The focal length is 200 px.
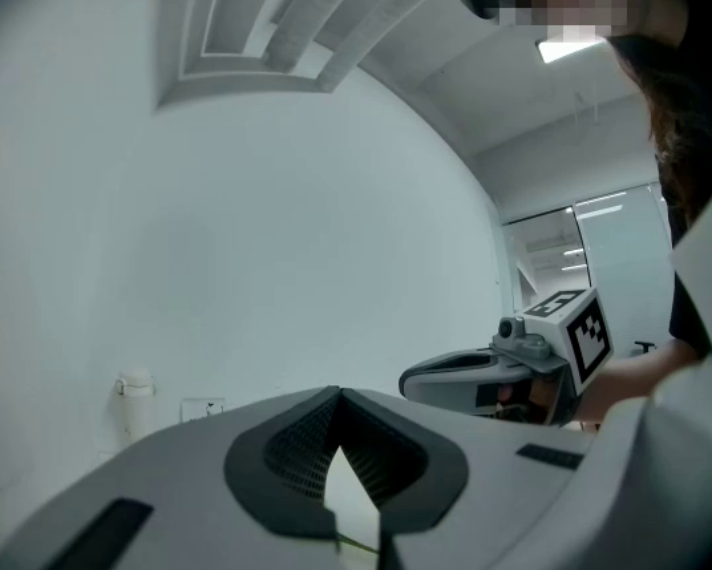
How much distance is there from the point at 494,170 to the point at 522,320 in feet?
11.349

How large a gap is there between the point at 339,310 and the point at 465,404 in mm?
424

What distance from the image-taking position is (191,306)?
32.4 cm

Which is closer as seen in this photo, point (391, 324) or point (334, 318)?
point (334, 318)

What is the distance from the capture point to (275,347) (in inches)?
16.48

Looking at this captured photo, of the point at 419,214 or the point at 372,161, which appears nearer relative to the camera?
the point at 372,161

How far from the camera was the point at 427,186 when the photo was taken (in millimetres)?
998

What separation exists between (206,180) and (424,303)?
82.5cm

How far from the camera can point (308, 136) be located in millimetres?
567

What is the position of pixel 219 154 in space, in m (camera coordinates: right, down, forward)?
(-0.332, -0.332, 0.388)

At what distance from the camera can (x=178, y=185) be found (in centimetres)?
32.4

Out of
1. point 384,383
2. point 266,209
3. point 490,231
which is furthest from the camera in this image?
point 490,231

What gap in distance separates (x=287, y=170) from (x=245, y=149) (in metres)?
0.130

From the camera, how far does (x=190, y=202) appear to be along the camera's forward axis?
0.341 m

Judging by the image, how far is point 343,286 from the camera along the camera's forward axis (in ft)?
1.844

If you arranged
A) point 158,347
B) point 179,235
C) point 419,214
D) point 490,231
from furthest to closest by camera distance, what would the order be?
point 490,231
point 419,214
point 179,235
point 158,347

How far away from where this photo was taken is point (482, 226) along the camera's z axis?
5.118ft

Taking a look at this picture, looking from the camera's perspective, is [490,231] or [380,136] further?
[490,231]

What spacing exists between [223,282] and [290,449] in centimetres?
40.9

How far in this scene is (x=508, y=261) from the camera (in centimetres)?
201.1

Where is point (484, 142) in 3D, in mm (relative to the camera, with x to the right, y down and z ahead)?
(1895, -2078, 2353)

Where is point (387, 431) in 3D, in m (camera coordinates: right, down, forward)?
(0.013, 0.055, 0.065)

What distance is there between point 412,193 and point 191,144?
85.9 centimetres
